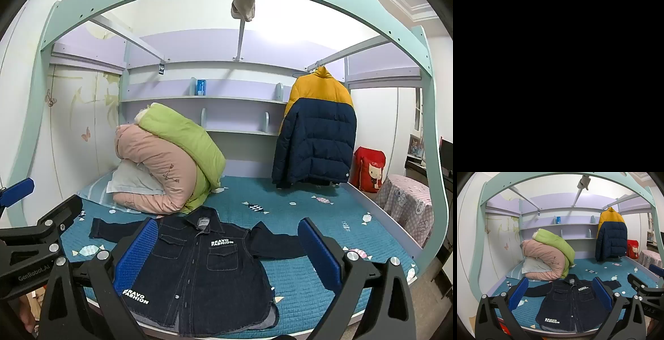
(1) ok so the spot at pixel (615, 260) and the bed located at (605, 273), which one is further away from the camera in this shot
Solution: spot at pixel (615, 260)
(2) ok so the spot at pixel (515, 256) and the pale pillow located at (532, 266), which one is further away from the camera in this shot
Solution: spot at pixel (515, 256)
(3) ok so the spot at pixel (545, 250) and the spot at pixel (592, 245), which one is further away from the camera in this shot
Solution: spot at pixel (592, 245)
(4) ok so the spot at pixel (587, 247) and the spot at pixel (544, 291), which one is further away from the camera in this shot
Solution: spot at pixel (587, 247)
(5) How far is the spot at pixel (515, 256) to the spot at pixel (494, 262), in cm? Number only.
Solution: 48.8
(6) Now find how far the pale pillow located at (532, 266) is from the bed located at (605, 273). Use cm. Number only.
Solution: 89.8
